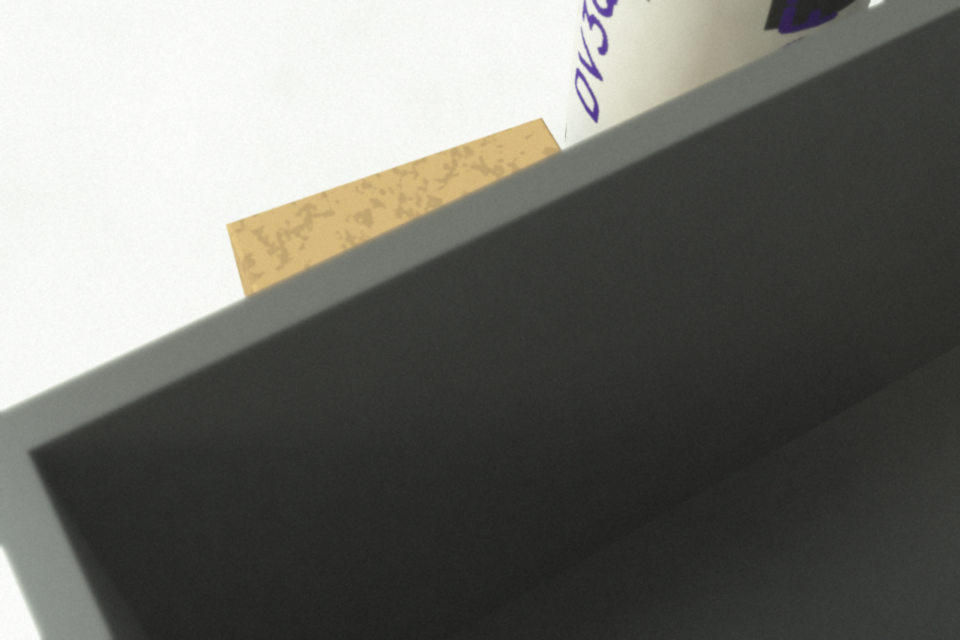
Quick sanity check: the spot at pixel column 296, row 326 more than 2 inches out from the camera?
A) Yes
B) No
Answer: A)
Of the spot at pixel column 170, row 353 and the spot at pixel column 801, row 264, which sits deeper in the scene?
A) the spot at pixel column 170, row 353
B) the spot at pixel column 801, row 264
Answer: B)
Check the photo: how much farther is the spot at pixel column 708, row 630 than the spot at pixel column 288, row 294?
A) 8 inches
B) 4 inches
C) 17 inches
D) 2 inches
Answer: B)
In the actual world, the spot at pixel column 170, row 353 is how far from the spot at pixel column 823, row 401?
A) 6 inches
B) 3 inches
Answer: A)
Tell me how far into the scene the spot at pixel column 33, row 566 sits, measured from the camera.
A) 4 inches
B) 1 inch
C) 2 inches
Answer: A)
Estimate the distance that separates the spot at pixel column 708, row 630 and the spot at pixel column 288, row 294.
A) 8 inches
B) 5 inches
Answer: B)
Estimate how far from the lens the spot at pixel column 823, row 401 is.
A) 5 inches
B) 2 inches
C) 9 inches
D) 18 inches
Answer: C)
